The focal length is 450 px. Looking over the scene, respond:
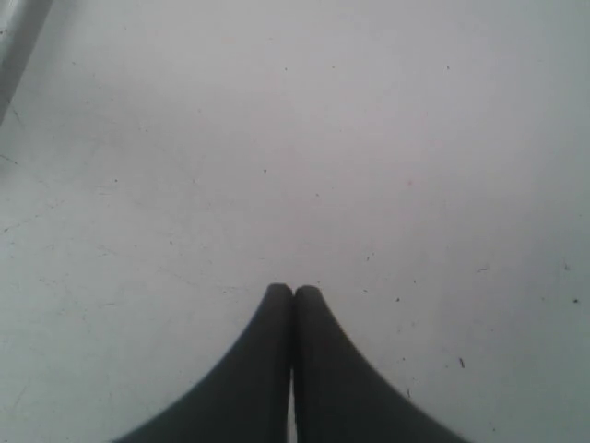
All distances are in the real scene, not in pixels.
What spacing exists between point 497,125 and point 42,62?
0.28m

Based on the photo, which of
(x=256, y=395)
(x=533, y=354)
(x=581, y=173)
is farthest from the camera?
(x=581, y=173)

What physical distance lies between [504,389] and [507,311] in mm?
41

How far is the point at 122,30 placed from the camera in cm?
28.6

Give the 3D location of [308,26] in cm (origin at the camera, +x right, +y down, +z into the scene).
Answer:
(0.9, -11.2, 29.2)

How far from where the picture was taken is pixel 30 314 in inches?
9.79

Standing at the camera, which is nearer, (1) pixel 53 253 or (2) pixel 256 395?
(2) pixel 256 395

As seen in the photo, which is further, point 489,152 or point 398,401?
point 489,152

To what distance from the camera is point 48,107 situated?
273 millimetres

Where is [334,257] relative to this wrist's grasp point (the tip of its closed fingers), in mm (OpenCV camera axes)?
(24, 0, 141)

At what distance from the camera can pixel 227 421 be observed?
6.2cm

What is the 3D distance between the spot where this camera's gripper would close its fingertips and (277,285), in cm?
13.4

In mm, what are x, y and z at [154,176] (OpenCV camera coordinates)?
(-82, -15, 267)

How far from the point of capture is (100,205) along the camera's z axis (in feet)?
0.86

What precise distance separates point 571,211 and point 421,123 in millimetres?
102

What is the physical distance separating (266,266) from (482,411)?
14.0cm

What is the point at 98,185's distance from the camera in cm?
26.5

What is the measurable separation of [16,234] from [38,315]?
1.85 inches

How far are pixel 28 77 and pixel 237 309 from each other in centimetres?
18.8

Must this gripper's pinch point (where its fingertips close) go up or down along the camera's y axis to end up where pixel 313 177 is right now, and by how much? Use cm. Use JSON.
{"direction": "up", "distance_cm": 4.7}

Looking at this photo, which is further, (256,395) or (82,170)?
(82,170)

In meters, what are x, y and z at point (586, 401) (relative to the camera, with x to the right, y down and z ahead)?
(0.161, 0.109, 0.251)

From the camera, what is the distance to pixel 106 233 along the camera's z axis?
259mm

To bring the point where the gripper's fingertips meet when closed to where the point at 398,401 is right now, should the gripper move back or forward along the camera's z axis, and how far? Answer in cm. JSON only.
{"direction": "back", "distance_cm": 4.9}

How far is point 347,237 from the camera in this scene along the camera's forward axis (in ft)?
0.87

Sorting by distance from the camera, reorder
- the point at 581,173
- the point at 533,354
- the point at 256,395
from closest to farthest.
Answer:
1. the point at 256,395
2. the point at 533,354
3. the point at 581,173

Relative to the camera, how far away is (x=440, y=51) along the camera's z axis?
292mm
